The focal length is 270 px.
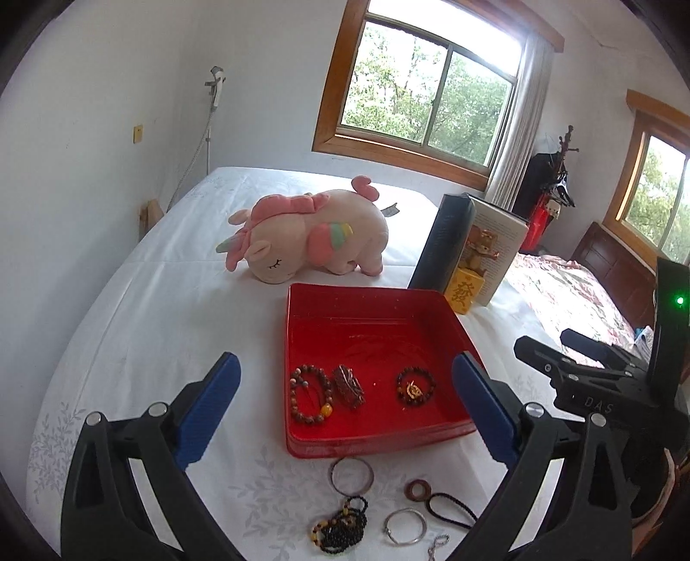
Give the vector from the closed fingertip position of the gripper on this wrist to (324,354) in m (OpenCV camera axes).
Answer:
(-0.030, 0.066, 0.234)

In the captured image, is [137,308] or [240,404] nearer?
[240,404]

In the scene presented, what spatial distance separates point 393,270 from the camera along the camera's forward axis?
576 mm

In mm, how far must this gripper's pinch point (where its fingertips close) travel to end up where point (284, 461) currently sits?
197

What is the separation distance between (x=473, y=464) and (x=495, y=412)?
0.919 ft

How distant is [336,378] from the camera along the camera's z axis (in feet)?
1.049

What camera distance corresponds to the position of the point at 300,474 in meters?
0.223

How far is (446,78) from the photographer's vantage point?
4.747 feet

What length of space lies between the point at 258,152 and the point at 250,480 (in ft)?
5.774

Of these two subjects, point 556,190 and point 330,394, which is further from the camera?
point 556,190

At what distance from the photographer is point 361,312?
422 mm

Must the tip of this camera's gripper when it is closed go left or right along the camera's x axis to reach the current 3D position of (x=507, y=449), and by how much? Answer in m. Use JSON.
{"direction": "right", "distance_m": 0.050}

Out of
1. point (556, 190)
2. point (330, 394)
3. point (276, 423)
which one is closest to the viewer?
point (276, 423)

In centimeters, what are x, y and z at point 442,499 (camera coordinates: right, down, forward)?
(10.9, 24.6, 21.2)

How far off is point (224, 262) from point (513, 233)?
0.577 m

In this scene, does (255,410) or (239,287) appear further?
(239,287)

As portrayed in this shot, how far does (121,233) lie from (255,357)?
4.117ft

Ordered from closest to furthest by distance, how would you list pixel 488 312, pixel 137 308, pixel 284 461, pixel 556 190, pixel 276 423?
pixel 284 461, pixel 276 423, pixel 137 308, pixel 488 312, pixel 556 190

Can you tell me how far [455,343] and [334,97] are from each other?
1.694 metres

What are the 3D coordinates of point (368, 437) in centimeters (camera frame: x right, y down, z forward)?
(2.0, 14.0, 21.3)

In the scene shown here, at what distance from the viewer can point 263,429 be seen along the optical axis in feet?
0.842

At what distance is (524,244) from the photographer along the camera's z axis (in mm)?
2017

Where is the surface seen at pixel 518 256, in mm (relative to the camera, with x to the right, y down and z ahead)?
(1344, -210, 1751)

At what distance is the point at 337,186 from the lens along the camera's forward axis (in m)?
0.987

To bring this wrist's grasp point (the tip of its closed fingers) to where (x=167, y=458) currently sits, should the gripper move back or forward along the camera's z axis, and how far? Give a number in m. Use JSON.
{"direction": "back", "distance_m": 0.085}

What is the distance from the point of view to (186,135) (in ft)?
4.141

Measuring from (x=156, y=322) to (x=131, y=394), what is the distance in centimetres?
13.1
